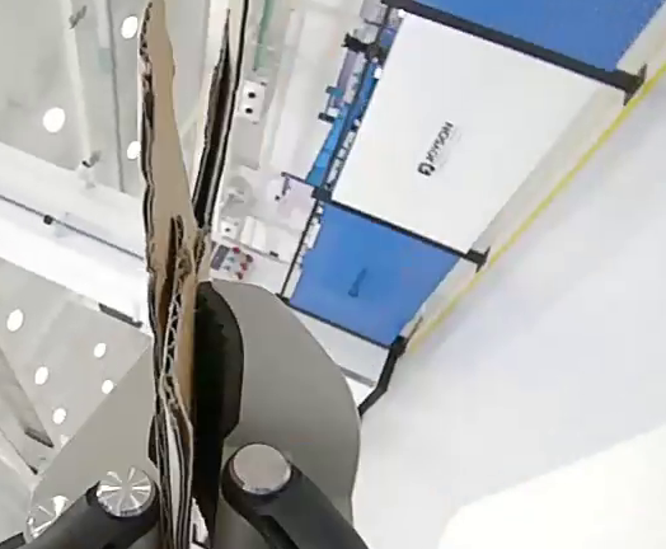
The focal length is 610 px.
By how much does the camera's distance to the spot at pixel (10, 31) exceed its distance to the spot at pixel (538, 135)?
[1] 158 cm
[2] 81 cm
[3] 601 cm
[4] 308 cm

[2] 81 cm

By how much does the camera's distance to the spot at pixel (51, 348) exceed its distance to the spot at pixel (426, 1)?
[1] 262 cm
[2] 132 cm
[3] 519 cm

[1] 262 cm

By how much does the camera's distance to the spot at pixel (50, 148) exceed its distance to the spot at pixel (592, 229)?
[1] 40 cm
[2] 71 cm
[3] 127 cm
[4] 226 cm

[4] 226 cm

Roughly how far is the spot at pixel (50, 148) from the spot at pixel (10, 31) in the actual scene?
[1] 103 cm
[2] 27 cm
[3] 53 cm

[1] 103 cm

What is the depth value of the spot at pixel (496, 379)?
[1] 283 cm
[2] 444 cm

[1] 283 cm

